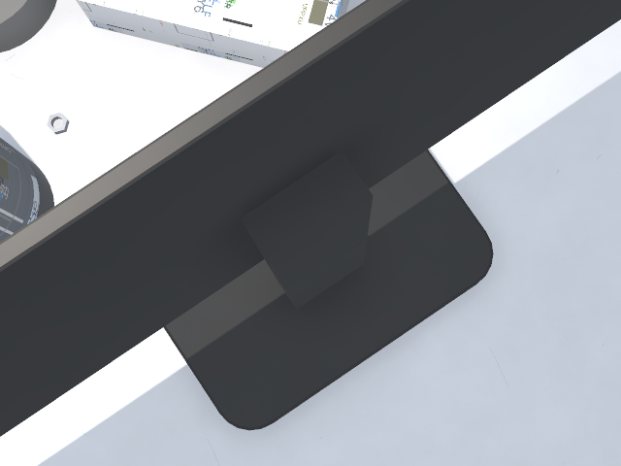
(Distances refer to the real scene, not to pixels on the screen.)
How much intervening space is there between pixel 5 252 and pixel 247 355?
0.422 meters

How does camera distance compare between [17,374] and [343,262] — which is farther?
[343,262]

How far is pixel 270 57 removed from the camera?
77.6 cm

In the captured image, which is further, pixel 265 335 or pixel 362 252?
pixel 265 335

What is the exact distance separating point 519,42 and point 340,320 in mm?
280

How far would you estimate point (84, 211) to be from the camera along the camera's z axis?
358 millimetres

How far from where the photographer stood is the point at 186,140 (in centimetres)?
36.1

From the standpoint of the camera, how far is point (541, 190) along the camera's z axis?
78.9cm

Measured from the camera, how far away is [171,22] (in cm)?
75.5

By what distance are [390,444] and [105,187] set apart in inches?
17.86

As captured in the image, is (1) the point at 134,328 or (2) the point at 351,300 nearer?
(1) the point at 134,328

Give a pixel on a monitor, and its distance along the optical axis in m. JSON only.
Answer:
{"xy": [290, 206], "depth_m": 0.509}

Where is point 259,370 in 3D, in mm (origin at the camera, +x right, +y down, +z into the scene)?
(-34, 93, 767)

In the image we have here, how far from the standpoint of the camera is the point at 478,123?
79.7 centimetres

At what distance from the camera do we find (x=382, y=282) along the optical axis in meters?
0.773

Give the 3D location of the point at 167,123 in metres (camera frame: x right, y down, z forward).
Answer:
(-0.102, -0.077, 0.804)

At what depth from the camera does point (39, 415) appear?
777 millimetres

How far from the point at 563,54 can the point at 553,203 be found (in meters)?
0.145
